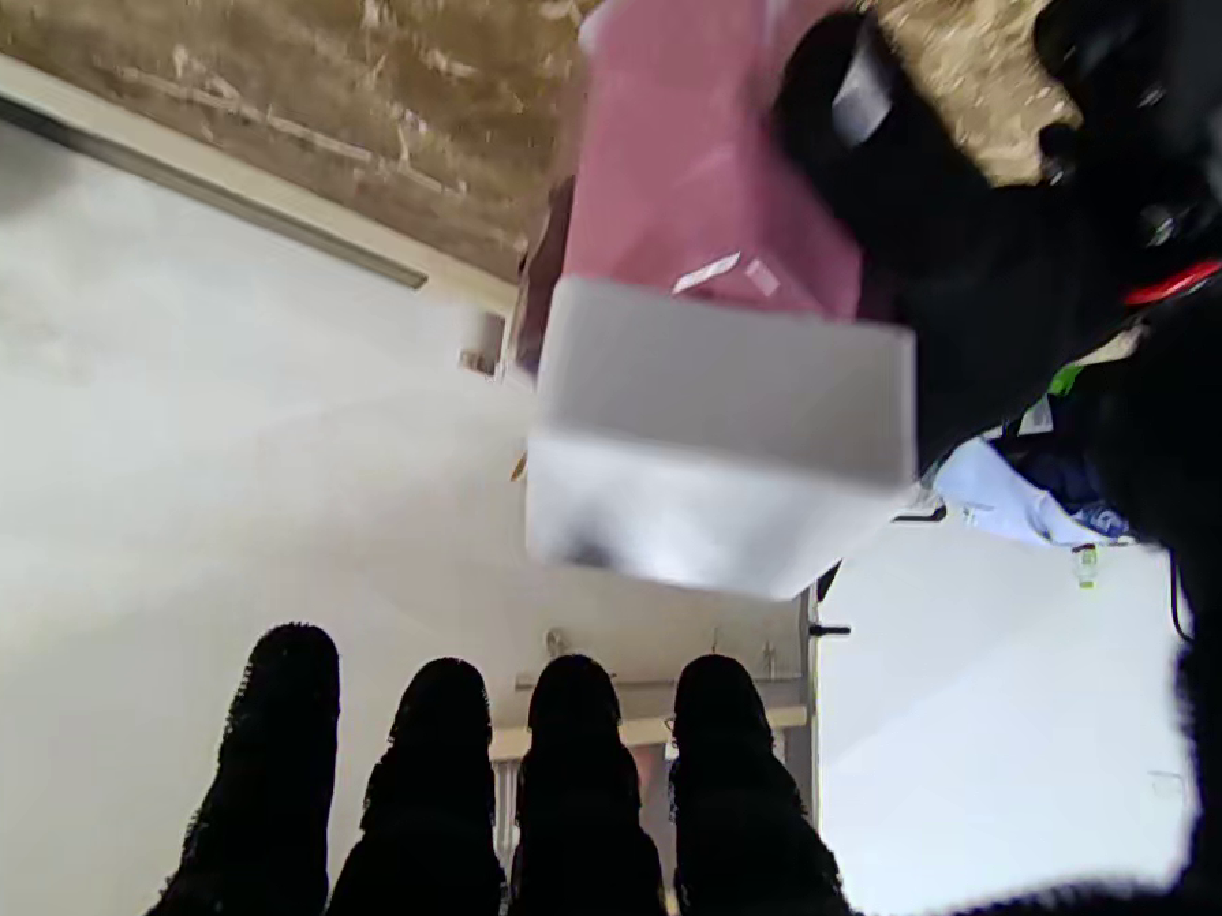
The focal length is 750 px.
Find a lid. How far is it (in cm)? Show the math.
Pixel: (720, 423)
Edge pixels: (537, 417), (916, 477)
Span in pixels = sqrt((916 - 537)^2 + (477 - 417)^2) = 384 px
Actual span: about 5.5 cm
Depth = focal length * actual span / span in pixels = 750 * 5.5 / 384 = 10.7 cm
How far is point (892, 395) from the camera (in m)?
0.111
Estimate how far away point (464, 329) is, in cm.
77.4
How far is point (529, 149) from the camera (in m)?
0.486
